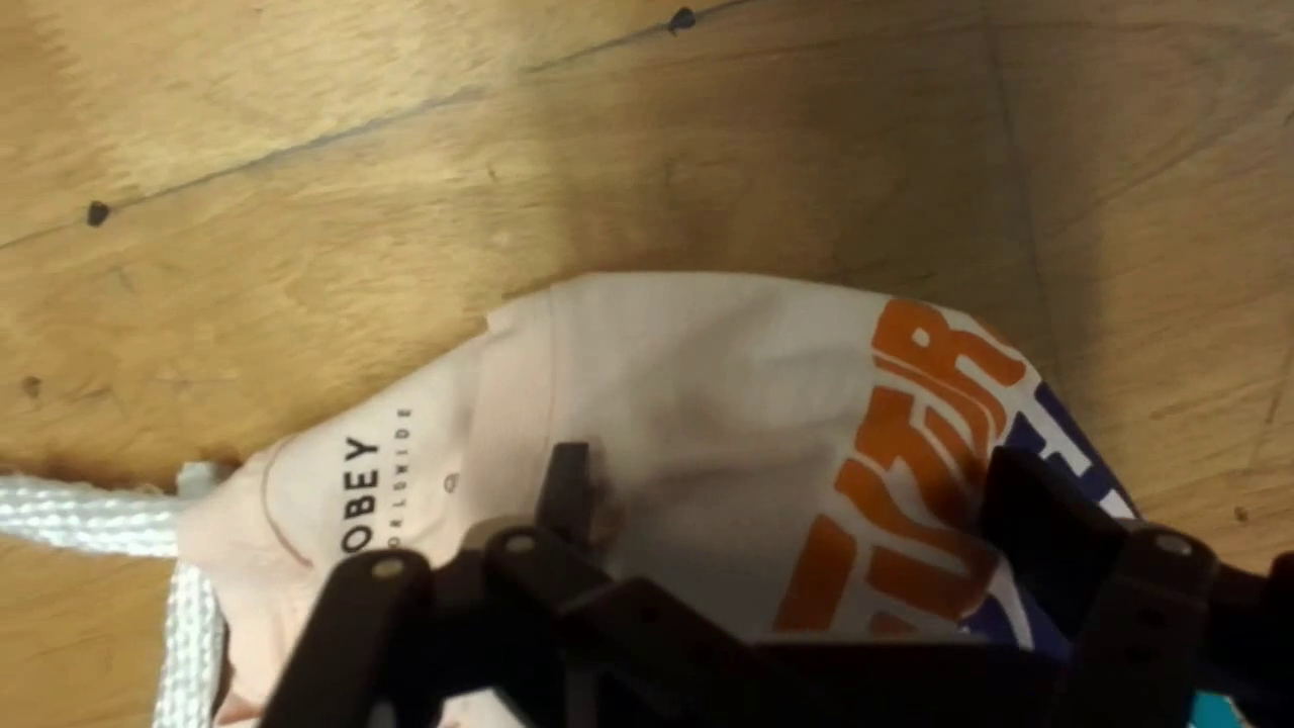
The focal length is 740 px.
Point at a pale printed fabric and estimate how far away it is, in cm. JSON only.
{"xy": [793, 411], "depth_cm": 15.5}
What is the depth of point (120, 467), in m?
0.189
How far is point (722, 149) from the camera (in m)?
0.177
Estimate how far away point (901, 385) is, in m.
0.158
